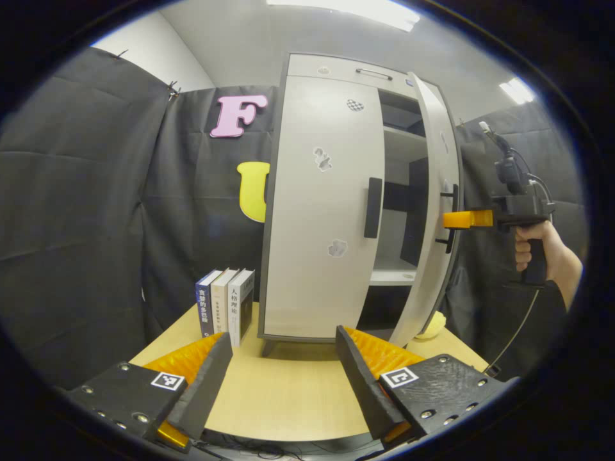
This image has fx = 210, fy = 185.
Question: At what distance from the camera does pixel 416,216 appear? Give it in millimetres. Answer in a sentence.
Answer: From the lens, pixel 416,216 is about 714mm away.

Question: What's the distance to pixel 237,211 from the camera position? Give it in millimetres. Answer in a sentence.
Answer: Measured from the camera, pixel 237,211 is 892mm away.

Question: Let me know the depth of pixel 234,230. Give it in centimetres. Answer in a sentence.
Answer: Pixel 234,230 lies at roughly 89.6cm from the camera.

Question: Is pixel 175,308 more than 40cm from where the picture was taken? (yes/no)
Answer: Yes

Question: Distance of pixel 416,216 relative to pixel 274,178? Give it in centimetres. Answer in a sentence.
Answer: The actual distance between pixel 274,178 and pixel 416,216 is close to 57.1cm.

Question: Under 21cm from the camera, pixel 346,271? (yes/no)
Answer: No

